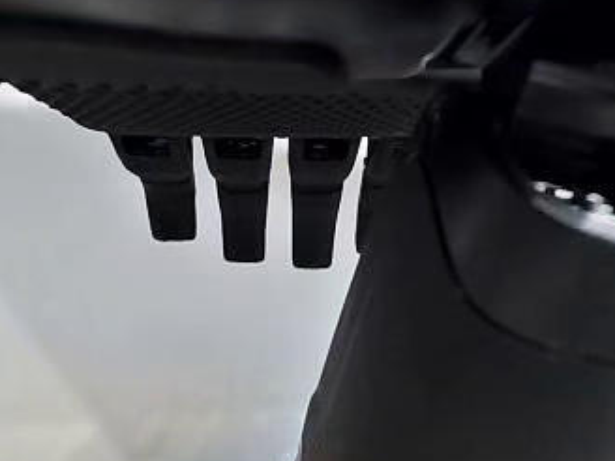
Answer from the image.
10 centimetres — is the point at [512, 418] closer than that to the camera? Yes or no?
yes
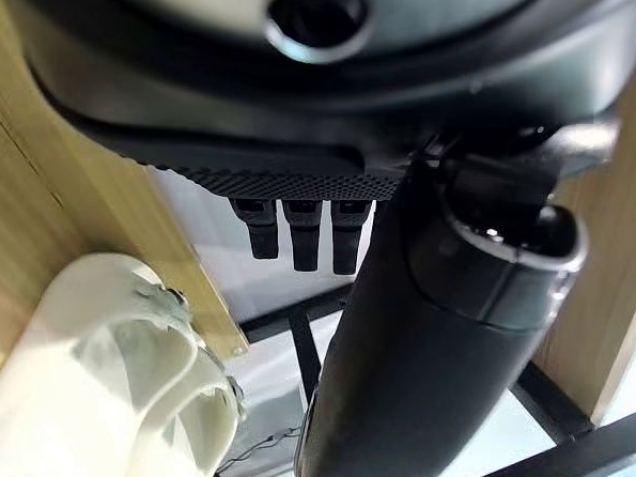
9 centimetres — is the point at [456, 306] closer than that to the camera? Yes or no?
yes
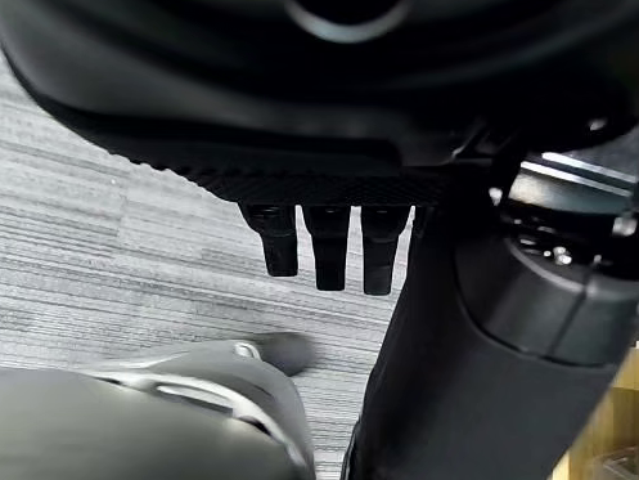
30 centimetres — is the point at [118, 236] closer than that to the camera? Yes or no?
no
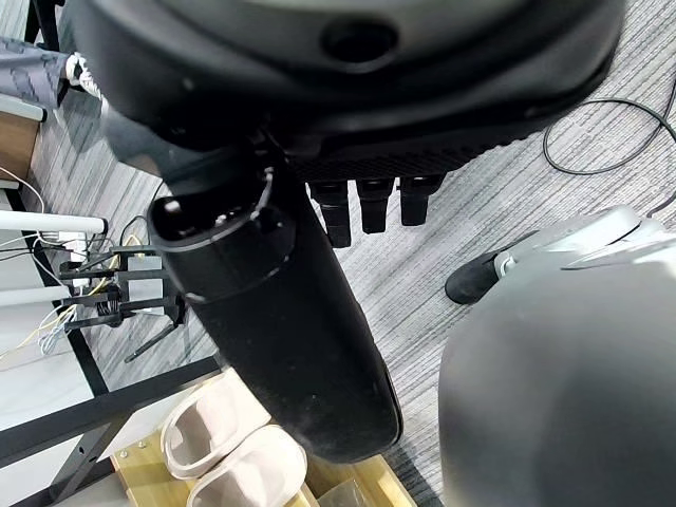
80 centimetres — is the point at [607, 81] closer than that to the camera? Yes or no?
yes
